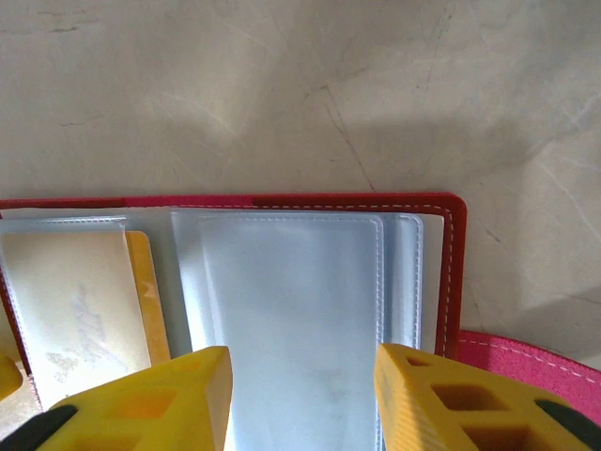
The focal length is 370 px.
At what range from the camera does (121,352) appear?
0.407 ft

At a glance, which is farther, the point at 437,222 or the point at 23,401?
the point at 23,401

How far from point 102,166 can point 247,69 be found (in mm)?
58

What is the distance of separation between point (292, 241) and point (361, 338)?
0.113ft

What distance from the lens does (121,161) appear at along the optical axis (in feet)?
0.38

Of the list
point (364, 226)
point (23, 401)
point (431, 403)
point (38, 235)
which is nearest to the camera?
point (431, 403)

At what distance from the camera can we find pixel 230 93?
0.10 metres

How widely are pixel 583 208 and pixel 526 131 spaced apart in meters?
0.03

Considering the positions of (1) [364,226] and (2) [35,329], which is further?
(2) [35,329]

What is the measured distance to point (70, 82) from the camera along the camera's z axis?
0.372 feet

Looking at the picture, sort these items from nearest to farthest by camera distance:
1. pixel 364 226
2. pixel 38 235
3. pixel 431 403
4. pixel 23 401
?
pixel 431 403, pixel 364 226, pixel 38 235, pixel 23 401

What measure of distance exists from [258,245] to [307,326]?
0.091ft

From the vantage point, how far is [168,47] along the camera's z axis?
104mm

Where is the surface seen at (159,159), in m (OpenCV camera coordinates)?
(-0.042, -0.021, 0.114)

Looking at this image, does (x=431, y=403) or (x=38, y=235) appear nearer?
(x=431, y=403)

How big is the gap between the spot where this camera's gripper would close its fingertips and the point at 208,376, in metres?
0.03

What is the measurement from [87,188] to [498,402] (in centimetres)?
12.8

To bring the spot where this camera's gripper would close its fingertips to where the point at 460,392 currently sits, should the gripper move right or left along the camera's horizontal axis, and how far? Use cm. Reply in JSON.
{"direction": "right", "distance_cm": 3.1}

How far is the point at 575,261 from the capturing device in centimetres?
9.6

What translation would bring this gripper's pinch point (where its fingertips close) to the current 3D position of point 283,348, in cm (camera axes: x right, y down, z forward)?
(-0.5, 0.2, 2.0)

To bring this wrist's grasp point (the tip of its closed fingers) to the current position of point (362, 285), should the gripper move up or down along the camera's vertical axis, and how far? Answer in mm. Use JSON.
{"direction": "up", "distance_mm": 19}

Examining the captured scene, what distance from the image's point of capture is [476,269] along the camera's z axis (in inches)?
4.02

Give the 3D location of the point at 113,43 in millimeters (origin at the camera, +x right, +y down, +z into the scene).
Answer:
(-54, -54, 107)

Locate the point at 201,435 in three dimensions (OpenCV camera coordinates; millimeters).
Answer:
(-18, 39, 69)

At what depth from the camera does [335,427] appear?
118mm

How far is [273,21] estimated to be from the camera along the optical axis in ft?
0.32

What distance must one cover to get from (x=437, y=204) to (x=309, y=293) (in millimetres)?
43
